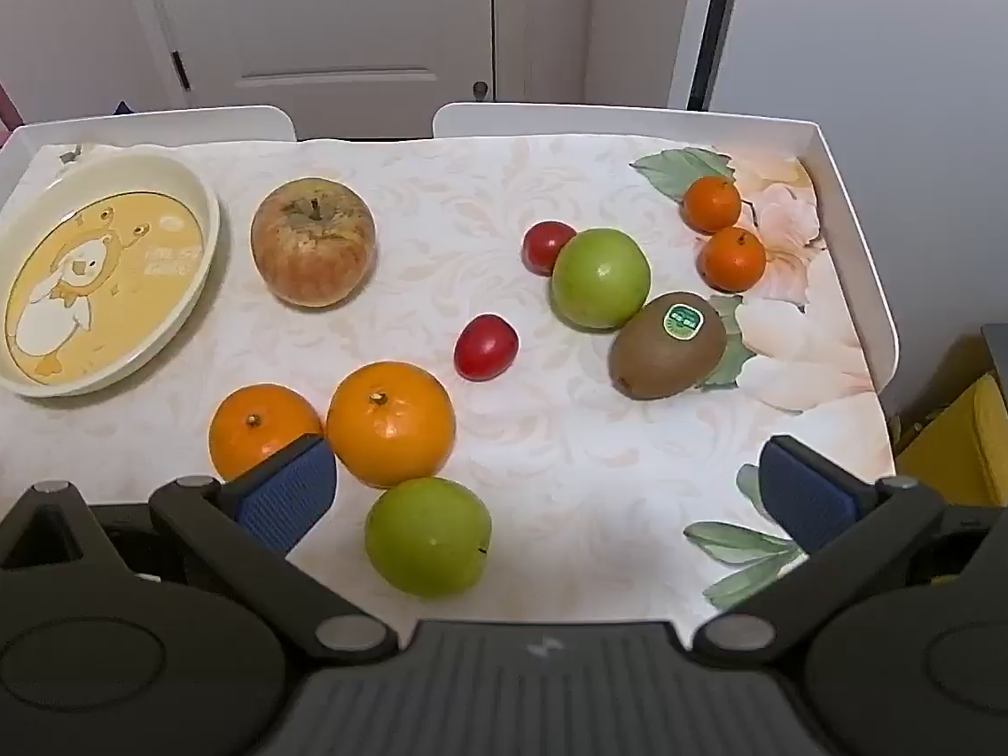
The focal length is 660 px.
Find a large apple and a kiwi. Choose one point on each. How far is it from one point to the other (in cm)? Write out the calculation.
Large apple: pixel (314, 253), depth ≈ 33.0 cm
Kiwi: pixel (668, 346), depth ≈ 32.8 cm
Difference across the image ≈ 18.8 cm
Depth difference = 33.0 - 32.8 = 0.2 cm
Distance = √(difference across the image² + depth difference²) = √(18.8² + 0.2²) = 18.8 cm
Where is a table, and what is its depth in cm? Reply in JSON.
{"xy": [606, 450], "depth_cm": 32.6}
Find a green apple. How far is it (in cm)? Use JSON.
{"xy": [429, 536], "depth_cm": 25.4}
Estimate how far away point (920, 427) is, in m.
1.028
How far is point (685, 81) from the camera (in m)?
0.506
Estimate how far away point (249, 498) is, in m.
0.091
